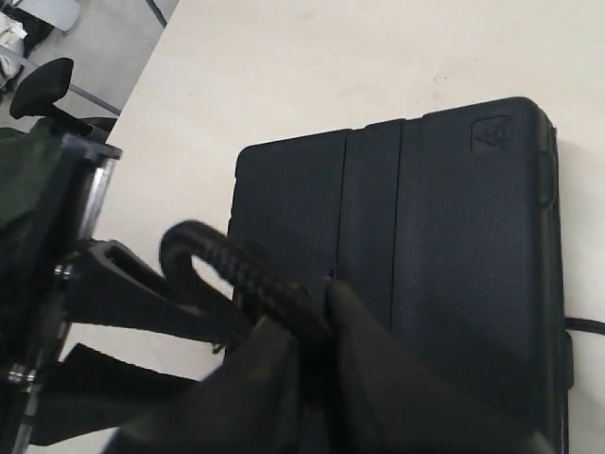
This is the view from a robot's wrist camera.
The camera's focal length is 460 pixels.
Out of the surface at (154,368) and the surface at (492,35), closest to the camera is the surface at (492,35).
